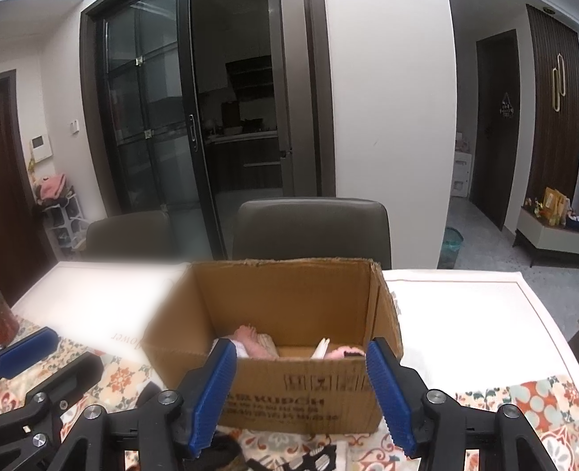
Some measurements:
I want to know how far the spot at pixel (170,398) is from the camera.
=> 0.07 m
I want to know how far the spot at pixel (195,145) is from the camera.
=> 1.42 m
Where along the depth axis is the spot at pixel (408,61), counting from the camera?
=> 0.97 m
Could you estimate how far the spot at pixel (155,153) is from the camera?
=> 1.52 m
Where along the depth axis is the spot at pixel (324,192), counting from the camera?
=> 1.35 m
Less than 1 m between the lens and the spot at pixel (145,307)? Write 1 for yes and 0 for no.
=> 1
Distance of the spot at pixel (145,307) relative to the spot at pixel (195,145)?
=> 1.16 m
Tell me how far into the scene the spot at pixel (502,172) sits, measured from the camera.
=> 2.11 m
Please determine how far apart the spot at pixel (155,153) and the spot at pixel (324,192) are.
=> 1.06 m
